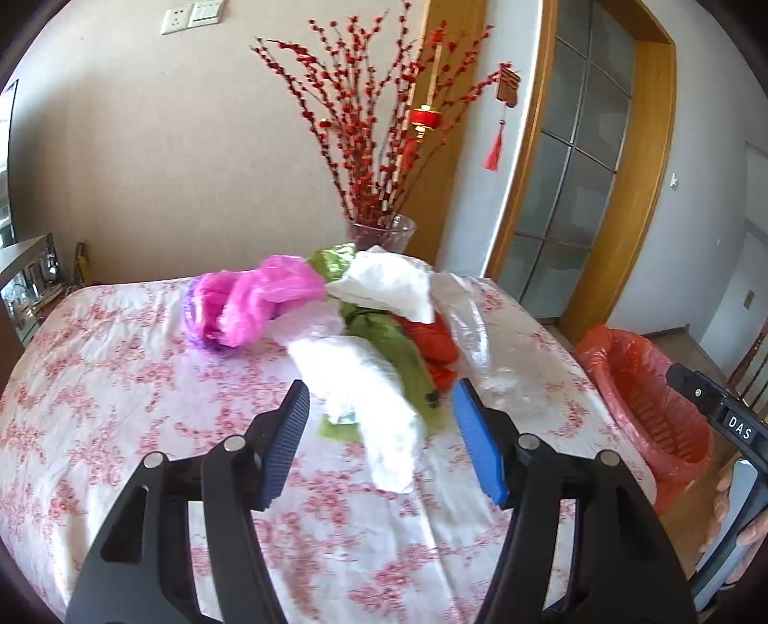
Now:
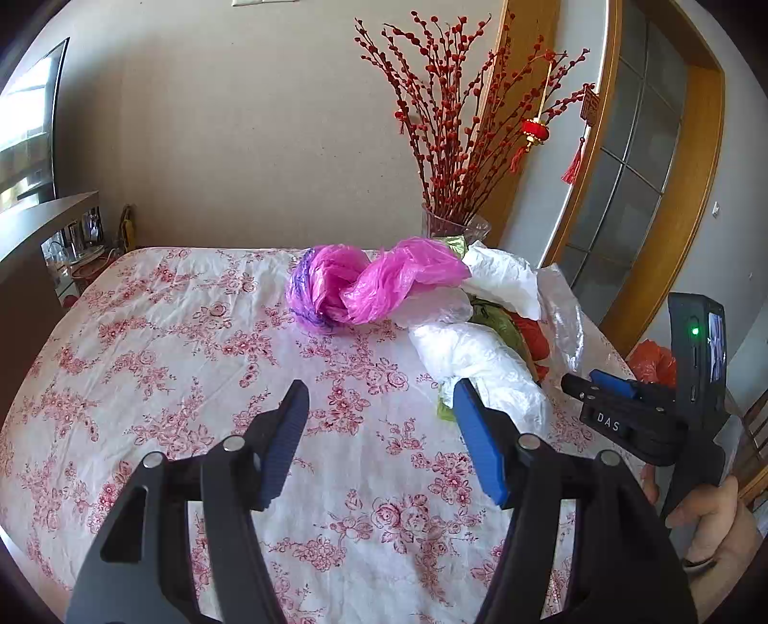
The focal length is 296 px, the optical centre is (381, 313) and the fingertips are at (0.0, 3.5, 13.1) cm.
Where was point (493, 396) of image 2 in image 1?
[363, 413]
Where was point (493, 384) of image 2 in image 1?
[362, 400]
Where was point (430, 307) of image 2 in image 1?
[301, 323]
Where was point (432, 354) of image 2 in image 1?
[308, 370]
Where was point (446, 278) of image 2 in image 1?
[298, 294]
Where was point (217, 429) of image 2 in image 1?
[127, 450]
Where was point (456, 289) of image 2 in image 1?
[328, 301]
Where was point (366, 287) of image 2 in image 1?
[230, 311]
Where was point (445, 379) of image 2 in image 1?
[325, 395]
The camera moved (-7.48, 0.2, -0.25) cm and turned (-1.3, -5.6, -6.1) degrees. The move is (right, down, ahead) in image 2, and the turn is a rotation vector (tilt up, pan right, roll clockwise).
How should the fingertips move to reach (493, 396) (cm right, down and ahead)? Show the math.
Same point in image 1: (363, 413)
Lens distortion: too large to triangulate
Depth ≈ 18.0 cm
Right of the camera ≈ 7.4 cm
Down from the camera ≈ 5.5 cm
Offset = (right, down, depth) − fingertips = (7.4, 5.5, 18.0) − (0.0, 3.5, 13.1) = (7.4, 2.0, 4.9) cm
Would the fingertips close on that exact spot? no
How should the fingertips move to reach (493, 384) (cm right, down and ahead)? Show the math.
Same point in image 1: (362, 400)
Lens distortion: too large to triangulate
Depth ≈ 18.2 cm
Right of the camera ≈ 7.4 cm
Down from the camera ≈ 4.7 cm
Offset = (right, down, depth) − fingertips = (7.4, 4.7, 18.2) − (0.0, 3.5, 13.1) = (7.4, 1.2, 5.1) cm
Would the fingertips close on that exact spot? no
